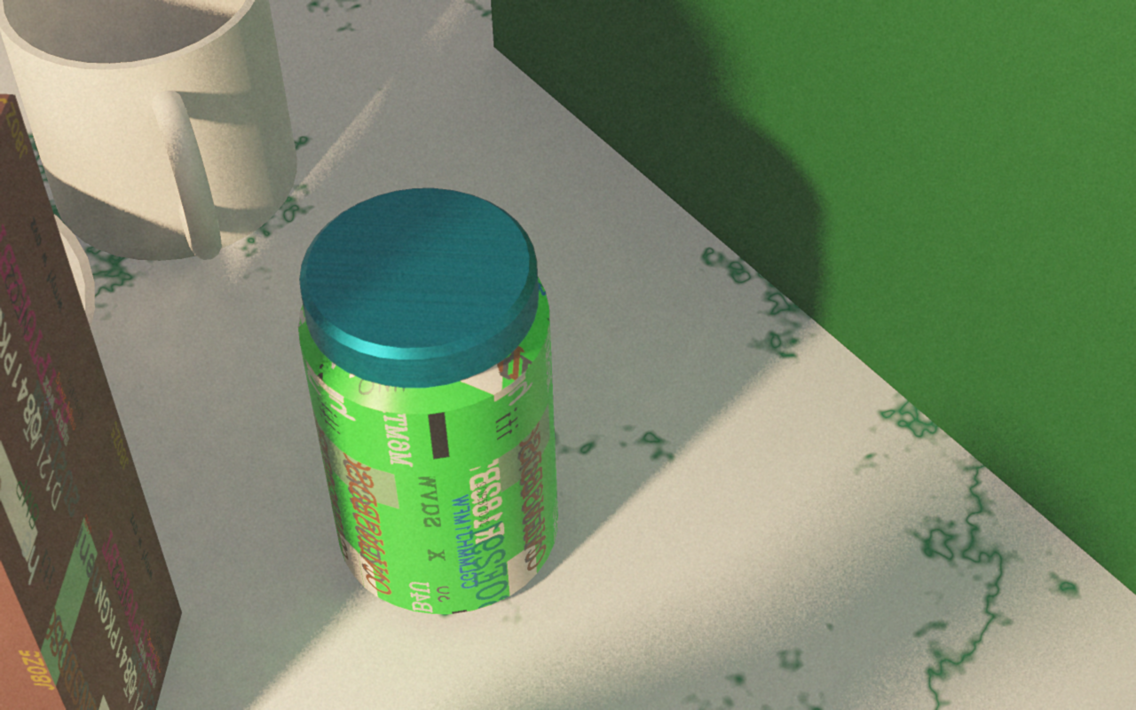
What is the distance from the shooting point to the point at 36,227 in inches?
16.13

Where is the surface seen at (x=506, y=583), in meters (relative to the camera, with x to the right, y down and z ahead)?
(-0.018, 0.066, 0.533)

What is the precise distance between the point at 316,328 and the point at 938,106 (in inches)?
7.17

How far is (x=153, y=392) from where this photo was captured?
1.972ft

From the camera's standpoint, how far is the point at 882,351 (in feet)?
1.936

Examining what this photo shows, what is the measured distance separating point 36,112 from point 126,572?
0.192 meters

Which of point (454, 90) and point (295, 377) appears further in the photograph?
point (454, 90)

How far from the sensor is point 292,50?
716 millimetres

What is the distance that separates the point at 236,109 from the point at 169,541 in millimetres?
147

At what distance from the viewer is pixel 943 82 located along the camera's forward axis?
50.0 centimetres

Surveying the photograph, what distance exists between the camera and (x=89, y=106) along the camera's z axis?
58.9 centimetres

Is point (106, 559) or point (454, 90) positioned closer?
point (106, 559)

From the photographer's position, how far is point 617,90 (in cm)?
65.1

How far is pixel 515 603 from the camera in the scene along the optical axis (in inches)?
21.41

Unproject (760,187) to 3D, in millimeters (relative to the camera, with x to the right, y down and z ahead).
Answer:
(63, -55, 603)

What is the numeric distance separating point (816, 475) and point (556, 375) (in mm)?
92

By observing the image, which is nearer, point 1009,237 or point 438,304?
point 438,304
